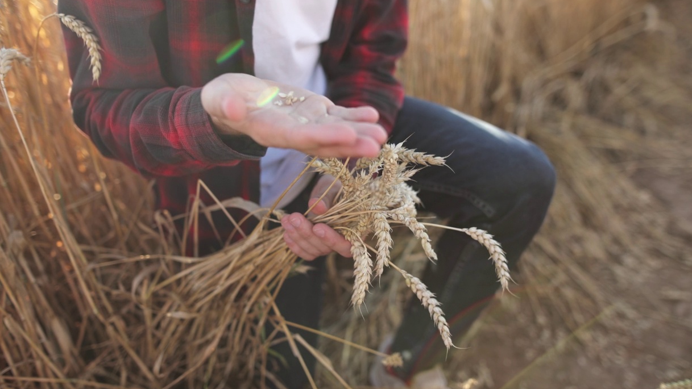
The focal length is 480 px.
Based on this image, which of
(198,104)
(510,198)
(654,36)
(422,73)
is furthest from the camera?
(654,36)

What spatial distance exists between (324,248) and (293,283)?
34cm

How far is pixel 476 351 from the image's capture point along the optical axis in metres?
1.48

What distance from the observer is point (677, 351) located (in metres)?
1.46

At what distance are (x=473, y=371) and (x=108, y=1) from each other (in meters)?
1.30

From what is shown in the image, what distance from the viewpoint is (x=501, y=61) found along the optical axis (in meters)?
2.03

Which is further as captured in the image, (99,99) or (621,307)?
(621,307)

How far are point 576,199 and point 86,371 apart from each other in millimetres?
1747

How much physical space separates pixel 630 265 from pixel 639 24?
1661mm

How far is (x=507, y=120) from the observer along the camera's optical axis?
2042mm

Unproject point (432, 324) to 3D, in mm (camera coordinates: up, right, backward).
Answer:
(-316, 210, -1158)

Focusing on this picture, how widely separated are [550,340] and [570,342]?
0.19 feet

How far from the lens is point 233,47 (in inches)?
35.5

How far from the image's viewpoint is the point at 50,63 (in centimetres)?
107

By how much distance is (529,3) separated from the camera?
85.8 inches

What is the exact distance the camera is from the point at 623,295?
165 cm

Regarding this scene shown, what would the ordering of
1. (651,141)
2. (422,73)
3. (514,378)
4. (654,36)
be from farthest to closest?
(654,36) → (651,141) → (422,73) → (514,378)

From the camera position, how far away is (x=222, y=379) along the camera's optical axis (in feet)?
3.89

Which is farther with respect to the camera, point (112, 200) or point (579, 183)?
point (579, 183)

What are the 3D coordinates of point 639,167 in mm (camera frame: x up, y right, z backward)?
(117, 1288, -2094)

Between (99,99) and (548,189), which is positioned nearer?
(99,99)

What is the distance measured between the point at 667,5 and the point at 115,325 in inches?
144

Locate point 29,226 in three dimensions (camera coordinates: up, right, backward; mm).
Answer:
(-68, -666, -1014)
